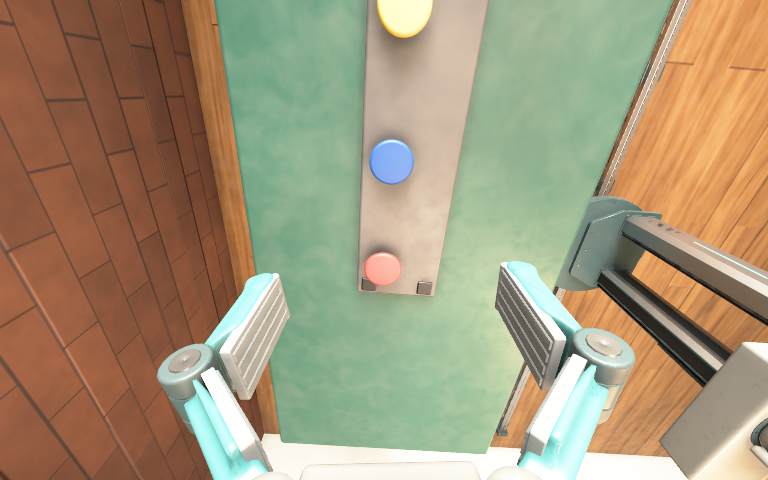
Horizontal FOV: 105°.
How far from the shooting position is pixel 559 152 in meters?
0.387

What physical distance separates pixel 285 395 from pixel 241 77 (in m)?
0.590

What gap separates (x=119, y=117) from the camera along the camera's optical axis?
2.783 ft

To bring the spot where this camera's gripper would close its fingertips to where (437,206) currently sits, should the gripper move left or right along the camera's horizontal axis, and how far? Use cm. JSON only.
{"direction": "right", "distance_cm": 7.3}

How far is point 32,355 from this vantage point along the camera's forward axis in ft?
2.206

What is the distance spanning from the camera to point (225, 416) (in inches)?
2.86

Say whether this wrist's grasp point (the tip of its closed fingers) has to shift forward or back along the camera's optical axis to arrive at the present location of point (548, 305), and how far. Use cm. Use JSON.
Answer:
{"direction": "back", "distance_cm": 3.5}

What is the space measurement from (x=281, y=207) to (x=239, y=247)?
1.243m

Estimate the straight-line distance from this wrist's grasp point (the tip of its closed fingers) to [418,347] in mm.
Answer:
459

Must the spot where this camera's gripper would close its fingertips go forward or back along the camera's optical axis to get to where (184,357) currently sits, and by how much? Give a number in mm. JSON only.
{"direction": "back", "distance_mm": 46}

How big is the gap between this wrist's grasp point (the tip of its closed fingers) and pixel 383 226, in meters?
0.300

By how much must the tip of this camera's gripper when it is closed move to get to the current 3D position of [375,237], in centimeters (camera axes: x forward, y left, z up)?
(30.5, 1.5, 2.6)

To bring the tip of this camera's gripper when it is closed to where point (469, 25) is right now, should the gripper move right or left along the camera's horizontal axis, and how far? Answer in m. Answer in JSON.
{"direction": "right", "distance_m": 0.091}

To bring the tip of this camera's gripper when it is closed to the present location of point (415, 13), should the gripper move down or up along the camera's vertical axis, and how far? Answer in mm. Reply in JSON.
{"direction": "up", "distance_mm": 253}

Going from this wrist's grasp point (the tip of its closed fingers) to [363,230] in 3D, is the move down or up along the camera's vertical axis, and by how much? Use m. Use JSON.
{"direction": "up", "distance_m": 0.036}

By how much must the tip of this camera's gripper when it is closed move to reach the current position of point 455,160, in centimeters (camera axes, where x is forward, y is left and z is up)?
(25.2, -9.1, 12.7)

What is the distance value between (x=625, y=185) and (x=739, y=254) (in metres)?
0.786

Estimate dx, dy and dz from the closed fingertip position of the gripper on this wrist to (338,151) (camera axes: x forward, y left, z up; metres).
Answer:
(0.257, 0.063, 0.140)

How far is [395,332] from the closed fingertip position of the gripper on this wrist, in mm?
428

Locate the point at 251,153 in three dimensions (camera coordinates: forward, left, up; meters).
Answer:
(0.394, 0.178, 0.116)
